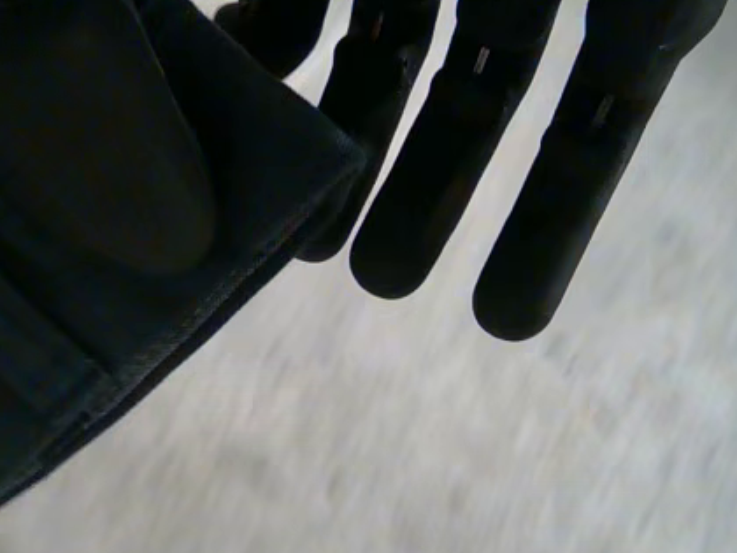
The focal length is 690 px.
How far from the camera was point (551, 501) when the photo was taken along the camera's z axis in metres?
0.61

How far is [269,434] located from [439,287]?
0.22 metres

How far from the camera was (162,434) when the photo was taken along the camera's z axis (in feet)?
1.72

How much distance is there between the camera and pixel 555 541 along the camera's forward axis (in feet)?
1.95

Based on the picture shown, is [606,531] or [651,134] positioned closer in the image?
[606,531]

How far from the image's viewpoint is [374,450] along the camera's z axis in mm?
577

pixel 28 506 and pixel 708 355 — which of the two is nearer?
pixel 28 506

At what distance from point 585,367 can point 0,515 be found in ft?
1.73

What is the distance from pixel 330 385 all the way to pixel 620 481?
0.28 meters

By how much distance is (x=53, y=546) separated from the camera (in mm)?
464

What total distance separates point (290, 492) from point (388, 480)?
0.278ft

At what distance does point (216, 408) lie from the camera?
0.55 m

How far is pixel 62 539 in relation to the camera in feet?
1.53

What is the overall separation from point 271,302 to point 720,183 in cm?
58.3

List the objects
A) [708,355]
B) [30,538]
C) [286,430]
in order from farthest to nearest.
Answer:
[708,355]
[286,430]
[30,538]

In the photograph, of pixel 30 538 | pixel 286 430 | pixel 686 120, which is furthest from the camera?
pixel 686 120

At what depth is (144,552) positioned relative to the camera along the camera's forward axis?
1.582 feet

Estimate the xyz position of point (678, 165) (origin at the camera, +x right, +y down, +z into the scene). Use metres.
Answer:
(0.364, -0.129, 0.861)

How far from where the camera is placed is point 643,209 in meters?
0.81

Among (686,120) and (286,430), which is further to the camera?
(686,120)

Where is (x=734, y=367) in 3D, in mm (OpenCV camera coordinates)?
(377, 96, 746)

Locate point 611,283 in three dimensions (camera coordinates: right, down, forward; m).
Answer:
(0.251, 0.008, 0.745)

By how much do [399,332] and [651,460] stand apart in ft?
0.88
